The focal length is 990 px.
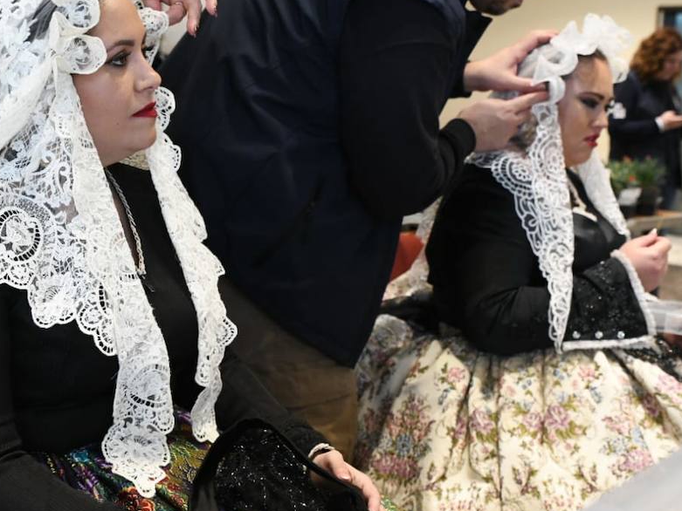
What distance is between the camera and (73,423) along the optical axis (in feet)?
4.45

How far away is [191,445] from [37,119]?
0.53 meters

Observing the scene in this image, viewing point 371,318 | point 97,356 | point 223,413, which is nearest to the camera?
point 97,356

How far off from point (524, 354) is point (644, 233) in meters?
3.28

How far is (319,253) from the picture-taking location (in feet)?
5.93

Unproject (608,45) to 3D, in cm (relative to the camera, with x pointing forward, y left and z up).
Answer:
(219, -58, 46)

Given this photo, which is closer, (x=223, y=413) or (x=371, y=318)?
(x=223, y=413)

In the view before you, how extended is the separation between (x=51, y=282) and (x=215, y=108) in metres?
0.59

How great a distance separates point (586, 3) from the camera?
34.7ft

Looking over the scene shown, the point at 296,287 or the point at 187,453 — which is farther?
the point at 296,287

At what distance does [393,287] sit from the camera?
2.40m

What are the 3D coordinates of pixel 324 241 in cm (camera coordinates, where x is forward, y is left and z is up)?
(181, 3, 2)

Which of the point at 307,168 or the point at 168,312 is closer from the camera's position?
the point at 168,312

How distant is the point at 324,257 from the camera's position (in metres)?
1.81

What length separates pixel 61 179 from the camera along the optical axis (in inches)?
51.3

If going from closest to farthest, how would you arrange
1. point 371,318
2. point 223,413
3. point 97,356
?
point 97,356
point 223,413
point 371,318

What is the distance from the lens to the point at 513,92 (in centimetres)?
217

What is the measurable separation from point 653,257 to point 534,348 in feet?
1.09

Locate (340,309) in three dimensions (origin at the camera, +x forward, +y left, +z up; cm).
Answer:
(185, 0, -10)

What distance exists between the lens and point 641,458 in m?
1.92

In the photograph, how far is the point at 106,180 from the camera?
4.58ft

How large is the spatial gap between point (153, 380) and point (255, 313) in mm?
491

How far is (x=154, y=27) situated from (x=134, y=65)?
0.17 m
